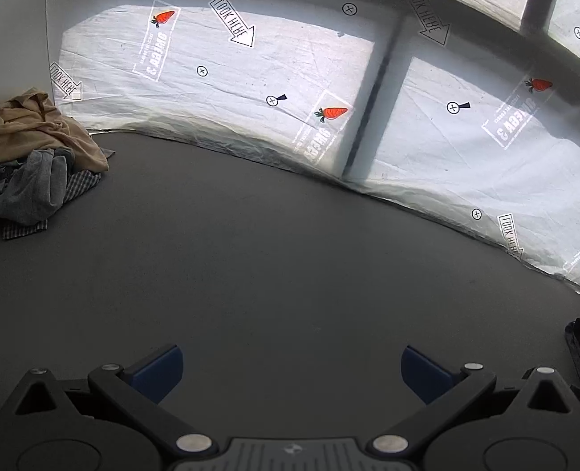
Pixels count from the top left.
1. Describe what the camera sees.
A plain dark grey surface fills most of the view, with a black gripper at the bottom edge. Behind the surface hangs pale, translucent sheeting printed with carrots, arrows and lettering, with light coming through it. A pile of crumpled brown, grey and checked cloth lies on the left.
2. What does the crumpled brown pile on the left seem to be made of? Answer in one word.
Fabric
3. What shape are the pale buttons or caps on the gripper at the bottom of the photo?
They are round, looking like flattened ovals from this angle.
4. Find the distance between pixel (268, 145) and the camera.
approximately 0.831 meters
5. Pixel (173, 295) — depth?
approximately 0.463 meters
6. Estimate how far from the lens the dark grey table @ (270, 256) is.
approximately 0.571 meters
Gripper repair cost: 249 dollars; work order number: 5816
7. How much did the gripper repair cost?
The gripper repair cost 249 dollars.
